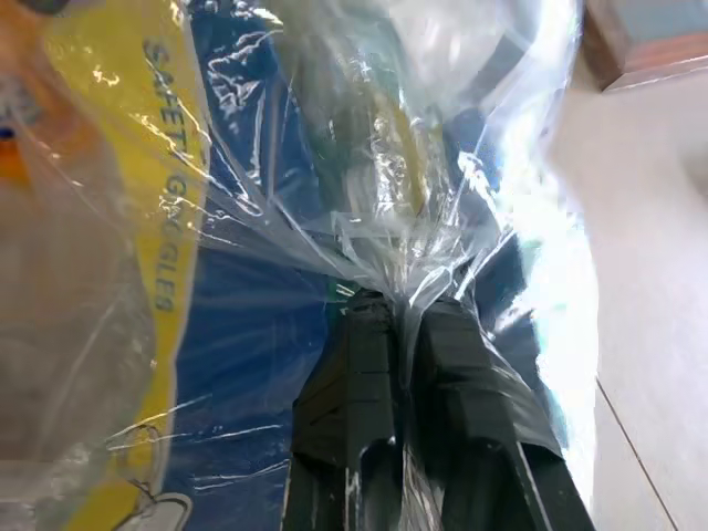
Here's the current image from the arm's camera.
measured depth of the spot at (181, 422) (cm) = 10.3
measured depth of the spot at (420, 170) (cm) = 10.3
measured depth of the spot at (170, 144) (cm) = 9.6
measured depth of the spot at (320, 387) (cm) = 6.8
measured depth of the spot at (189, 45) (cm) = 10.2
